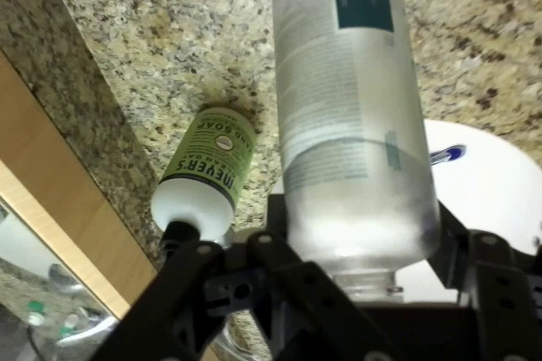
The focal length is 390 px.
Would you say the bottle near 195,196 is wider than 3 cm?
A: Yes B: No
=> A
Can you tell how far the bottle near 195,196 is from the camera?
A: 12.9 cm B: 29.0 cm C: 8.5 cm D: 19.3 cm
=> B
